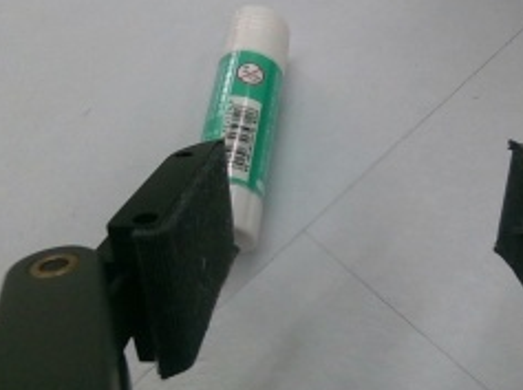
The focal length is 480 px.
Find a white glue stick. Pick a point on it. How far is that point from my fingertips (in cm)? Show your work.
Where the fingertips would meet: at (356, 202), depth: about 10.8 cm
White glue stick: at (252, 65), depth: about 17.2 cm
Forward = object depth - fingertip depth = 17.2 - 10.8 = 6.4 cm
Right of the fingertips: about -3.5 cm
Down from the fingertips: about -5.2 cm
Distance = sqrt(forward^2 + right^2 + down^2) = sqrt(6.4^2 + (-3.5)^2 + (-5.2)^2) = 9.0 cm
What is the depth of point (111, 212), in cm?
17.0
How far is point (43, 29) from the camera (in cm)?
21.2
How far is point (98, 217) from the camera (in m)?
0.169
